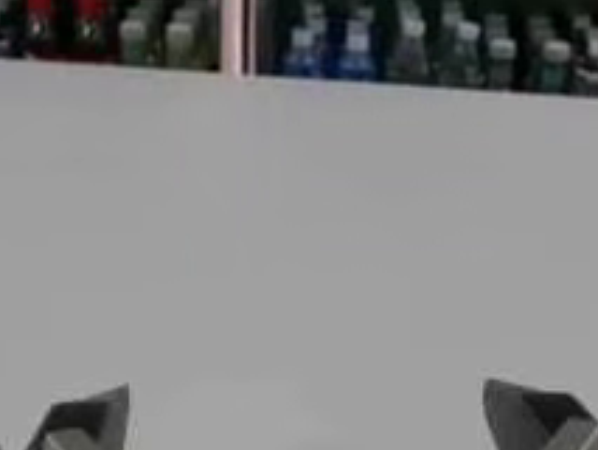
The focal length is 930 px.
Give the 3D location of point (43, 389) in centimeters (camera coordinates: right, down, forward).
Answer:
(-8.6, 5.6, 31.3)

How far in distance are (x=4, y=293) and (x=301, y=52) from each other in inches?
42.61

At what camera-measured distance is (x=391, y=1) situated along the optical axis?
153.4 cm

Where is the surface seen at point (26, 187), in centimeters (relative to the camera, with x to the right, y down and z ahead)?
(-12.7, -1.7, 43.9)

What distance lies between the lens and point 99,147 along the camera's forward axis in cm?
47.9

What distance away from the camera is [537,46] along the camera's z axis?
4.611ft

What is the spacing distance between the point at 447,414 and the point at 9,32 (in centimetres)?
125.9

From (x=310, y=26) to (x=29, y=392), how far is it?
1178 millimetres

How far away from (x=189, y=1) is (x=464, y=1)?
455 mm

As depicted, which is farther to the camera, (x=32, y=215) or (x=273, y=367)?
(x=32, y=215)

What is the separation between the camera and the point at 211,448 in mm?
292

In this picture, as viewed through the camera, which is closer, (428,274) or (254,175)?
(428,274)

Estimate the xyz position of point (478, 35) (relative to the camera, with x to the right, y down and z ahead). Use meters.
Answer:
(0.285, -0.299, 1.476)

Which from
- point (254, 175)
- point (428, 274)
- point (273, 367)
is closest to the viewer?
point (273, 367)

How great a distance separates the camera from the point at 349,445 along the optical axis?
0.969 feet

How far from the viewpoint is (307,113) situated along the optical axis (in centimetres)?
53.0

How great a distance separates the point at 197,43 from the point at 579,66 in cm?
57.6

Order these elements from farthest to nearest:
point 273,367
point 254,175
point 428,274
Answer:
point 254,175 → point 428,274 → point 273,367

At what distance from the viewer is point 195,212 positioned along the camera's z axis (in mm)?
427

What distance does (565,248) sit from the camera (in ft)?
1.345

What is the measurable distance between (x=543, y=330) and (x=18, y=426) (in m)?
0.195

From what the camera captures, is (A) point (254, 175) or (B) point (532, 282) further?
(A) point (254, 175)

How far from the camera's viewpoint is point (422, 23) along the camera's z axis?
1.495 metres
